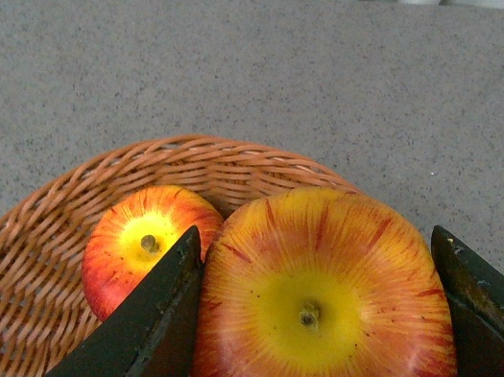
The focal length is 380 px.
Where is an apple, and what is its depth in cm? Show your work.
Position in the image: (141, 227)
Edge pixels: (81, 279), (207, 202)
Apparent size = √((207 − 81)² + (279 − 202)²) = 148 px
Physical size ≈ 6.3 cm
Depth = focal length × physical size ÷ apparent size = 380 × 6.3 ÷ 148 = 16.2 cm
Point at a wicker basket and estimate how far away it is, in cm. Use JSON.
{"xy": [30, 315], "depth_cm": 19.3}
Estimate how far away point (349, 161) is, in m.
0.291
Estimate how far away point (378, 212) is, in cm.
8.8
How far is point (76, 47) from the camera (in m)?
0.333
